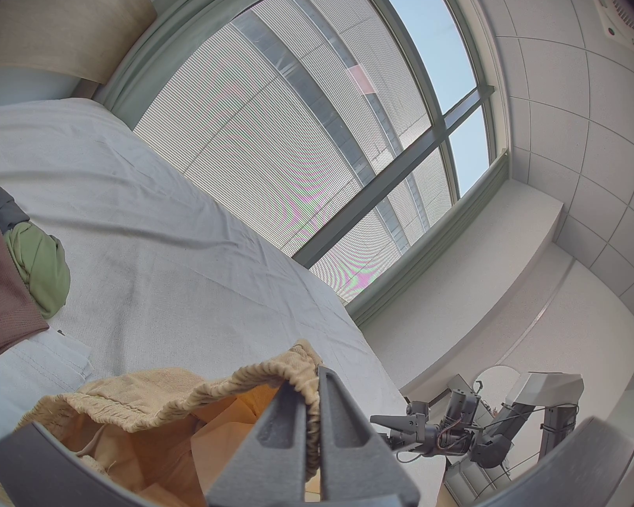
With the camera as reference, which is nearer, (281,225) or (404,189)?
(281,225)

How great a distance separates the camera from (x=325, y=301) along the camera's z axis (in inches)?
47.09

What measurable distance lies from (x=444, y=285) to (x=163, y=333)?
88.89 inches

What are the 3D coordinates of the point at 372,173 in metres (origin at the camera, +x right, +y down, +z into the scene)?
(0.431, -0.616, 1.487)

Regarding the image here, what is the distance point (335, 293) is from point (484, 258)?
1.625 metres

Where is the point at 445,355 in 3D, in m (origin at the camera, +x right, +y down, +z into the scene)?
(1.255, 0.968, 1.631)

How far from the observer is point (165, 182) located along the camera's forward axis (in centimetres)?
61.6

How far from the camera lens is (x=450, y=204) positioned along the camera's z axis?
1969 millimetres

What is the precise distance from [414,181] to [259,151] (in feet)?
4.144

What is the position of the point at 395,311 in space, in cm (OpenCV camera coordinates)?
(83.1, 60.5, 202.4)

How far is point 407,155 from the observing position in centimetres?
146.2

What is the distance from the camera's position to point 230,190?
110.7 cm

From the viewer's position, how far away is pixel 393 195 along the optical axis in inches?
61.64

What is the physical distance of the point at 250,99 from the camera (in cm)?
90.0

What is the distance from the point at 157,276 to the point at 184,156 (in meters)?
0.891

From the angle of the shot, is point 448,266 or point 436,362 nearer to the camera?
point 436,362

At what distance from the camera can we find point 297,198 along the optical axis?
133.4 cm

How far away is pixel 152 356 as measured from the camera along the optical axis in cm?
21.0

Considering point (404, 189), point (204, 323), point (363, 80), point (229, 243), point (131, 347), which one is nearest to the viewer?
point (131, 347)

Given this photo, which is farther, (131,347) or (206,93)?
(206,93)

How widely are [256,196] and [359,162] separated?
30.06 inches

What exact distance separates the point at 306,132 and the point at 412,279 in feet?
5.616

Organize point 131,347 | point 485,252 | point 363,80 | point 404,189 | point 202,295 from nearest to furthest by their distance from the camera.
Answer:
point 131,347, point 202,295, point 363,80, point 404,189, point 485,252
